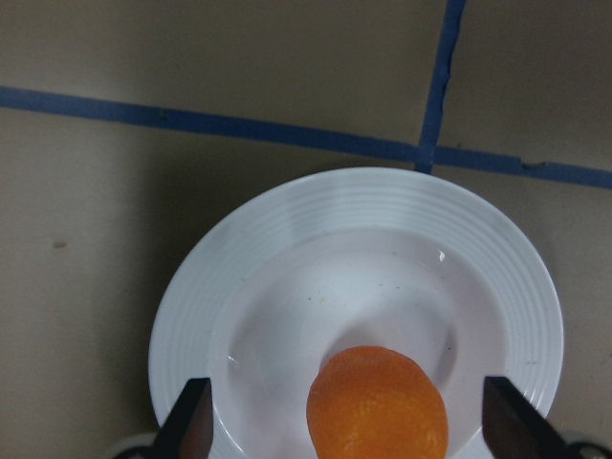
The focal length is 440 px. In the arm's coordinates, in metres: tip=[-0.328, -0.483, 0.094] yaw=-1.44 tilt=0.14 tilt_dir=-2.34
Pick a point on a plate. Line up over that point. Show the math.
Plate: pixel (340, 258)
Going straight down, the gripper lands at: (317, 297)
Error right in the image ≈ 0.011 m
Error up in the image ≈ 0.026 m
Image right, in the arm's axes = (cos(yaw), sin(yaw)) = (cos(-1.44), sin(-1.44)) = (0.130, -0.991)
Image up, in the arm's axes = (-sin(yaw), cos(yaw)) = (0.991, 0.130)
Move = error right × image right + error up × image up = 0.011 × (0.130, -0.991) + 0.026 × (0.991, 0.130) = (0.027, -0.008) m
New position = tip + move = (-0.328, -0.483) + (0.027, -0.008) = (-0.301, -0.491) m
Distance to move = √(0.027² + (-0.008)²) = 0.028 m
Lined up before the move (within 0.02 m)? 0.028 ≥ 0.02, so no
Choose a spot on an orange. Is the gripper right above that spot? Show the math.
Orange: pixel (375, 406)
Going straight down, the gripper lands at: (317, 297)
Error right in the image ≈ 0.021 m
Error up in the image ≈ -0.035 m
Image right, in the arm's axes = (cos(yaw), sin(yaw)) = (cos(-1.44), sin(-1.44)) = (0.130, -0.991)
Image up, in the arm's axes = (-sin(yaw), cos(yaw)) = (0.991, 0.130)
Move = error right × image right + error up × image up = 0.021 × (0.130, -0.991) + (-0.035) × (0.991, 0.130) = (-0.032, -0.025) m
New position = tip + move = (-0.328, -0.483) + (-0.032, -0.025) = (-0.360, -0.508) m
Distance to move = √((-0.032)² + (-0.025)²) = 0.041 m
Lined up (within 0.02 m)? 0.041 ≥ 0.02, so no
